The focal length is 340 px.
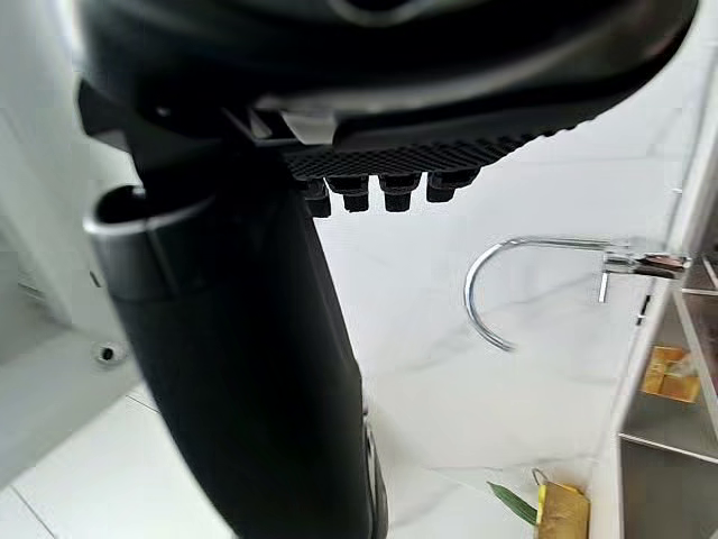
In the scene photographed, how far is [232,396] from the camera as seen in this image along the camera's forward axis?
5.2cm

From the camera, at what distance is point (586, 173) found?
60.0 centimetres

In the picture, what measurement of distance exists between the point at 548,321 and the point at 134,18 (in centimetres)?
81.9

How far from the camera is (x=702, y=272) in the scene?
0.485 meters

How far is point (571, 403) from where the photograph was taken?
0.795 metres

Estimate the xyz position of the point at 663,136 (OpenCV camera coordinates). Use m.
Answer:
(0.481, -0.221, 0.538)

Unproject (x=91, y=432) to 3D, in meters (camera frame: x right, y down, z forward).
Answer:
(-0.997, 0.579, 1.223)

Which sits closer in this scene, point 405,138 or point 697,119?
point 405,138

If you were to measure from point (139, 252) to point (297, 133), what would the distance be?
0.108 feet

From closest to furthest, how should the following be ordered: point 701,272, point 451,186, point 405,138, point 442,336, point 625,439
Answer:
point 405,138, point 451,186, point 701,272, point 625,439, point 442,336

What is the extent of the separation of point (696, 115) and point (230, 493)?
2.467 ft

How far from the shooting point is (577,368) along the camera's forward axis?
74.8cm

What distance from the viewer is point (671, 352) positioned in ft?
1.911

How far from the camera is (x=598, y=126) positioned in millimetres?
569

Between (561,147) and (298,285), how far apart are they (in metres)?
0.693

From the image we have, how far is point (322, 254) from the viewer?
0.065 meters

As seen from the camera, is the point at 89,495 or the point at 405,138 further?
the point at 89,495

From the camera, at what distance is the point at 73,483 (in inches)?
41.54

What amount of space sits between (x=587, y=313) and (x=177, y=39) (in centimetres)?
80.6

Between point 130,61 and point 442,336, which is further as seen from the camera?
point 442,336

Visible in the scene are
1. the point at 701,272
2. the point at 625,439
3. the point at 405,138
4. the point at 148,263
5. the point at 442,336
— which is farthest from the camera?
the point at 442,336

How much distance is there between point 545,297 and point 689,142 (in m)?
0.343

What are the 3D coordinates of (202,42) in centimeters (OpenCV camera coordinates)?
(-2.1, -3.0, 4.4)
